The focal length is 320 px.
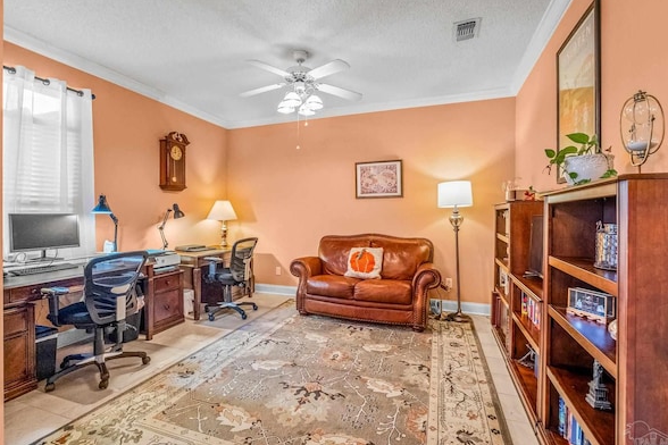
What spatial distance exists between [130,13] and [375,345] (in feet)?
11.1

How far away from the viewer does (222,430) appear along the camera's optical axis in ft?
5.90

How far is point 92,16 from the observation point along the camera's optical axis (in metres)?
2.30

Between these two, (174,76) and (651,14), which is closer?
(651,14)

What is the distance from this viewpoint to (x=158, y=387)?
221cm

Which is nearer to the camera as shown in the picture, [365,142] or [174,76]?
[174,76]

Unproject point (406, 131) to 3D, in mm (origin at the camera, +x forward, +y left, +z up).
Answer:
(4229, -949, 1215)

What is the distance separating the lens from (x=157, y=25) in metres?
2.44

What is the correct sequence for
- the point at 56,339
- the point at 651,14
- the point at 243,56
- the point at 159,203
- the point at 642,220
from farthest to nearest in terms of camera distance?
the point at 159,203 > the point at 243,56 > the point at 56,339 > the point at 651,14 > the point at 642,220

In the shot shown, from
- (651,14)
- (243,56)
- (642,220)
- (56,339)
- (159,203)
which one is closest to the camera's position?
(642,220)

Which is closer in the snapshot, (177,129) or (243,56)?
(243,56)

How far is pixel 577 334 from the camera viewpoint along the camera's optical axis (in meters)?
1.29

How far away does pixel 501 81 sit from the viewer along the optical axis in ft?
11.9

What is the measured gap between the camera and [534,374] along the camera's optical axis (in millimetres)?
2287

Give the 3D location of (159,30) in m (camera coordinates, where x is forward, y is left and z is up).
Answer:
(2.50, 1.41, 1.56)

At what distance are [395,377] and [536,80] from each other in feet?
9.50

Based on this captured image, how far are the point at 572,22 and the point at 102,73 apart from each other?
4065mm

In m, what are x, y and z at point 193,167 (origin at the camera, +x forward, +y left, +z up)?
(4.45, 2.00, 0.79)

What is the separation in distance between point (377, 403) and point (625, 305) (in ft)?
5.17

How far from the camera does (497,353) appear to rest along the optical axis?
2.83 metres

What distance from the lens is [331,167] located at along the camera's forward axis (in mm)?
4574

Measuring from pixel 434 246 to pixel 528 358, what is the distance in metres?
1.83

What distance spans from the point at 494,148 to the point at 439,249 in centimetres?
140
